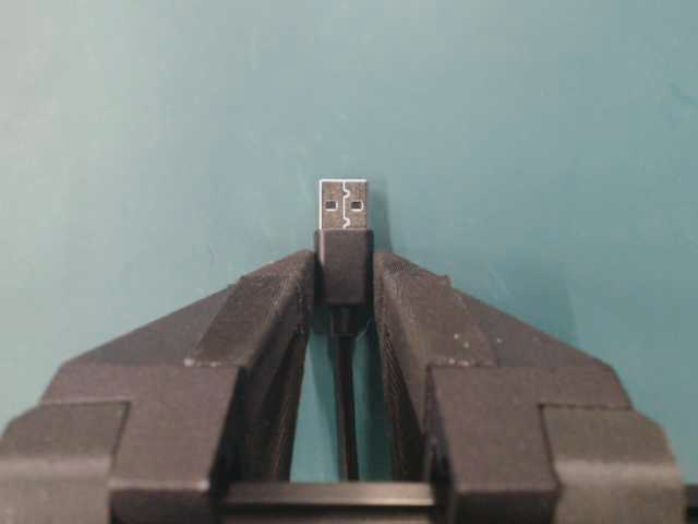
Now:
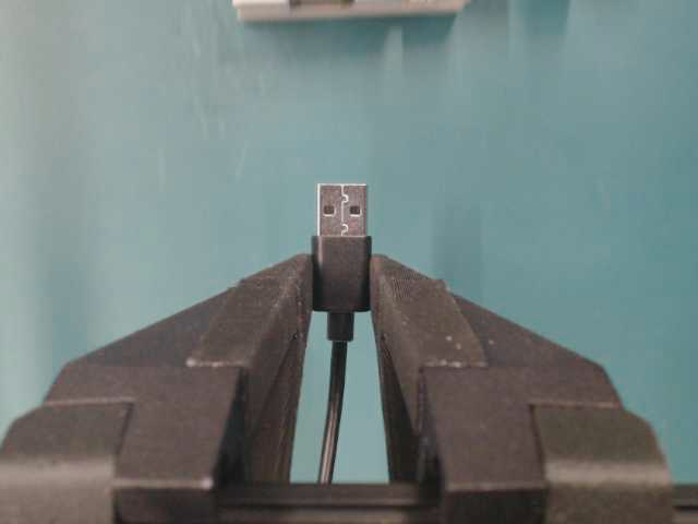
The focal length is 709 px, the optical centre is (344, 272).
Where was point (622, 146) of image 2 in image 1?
out of view
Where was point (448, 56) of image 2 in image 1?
out of view
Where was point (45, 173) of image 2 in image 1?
out of view
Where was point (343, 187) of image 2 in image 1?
moved
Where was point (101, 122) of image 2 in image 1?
out of view
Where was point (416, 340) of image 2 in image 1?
on the gripper
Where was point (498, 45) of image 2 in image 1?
out of view
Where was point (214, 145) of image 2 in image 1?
out of view
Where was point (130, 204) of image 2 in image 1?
out of view
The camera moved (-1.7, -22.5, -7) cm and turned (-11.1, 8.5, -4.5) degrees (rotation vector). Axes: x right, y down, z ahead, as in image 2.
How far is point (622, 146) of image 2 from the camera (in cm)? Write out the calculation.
Match in image 1: out of view, so can't triangulate
Depth by eye ≈ 21.1 cm
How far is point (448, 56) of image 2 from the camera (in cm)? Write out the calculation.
Match in image 1: out of view, so can't triangulate
Depth by eye ≈ 20.3 cm
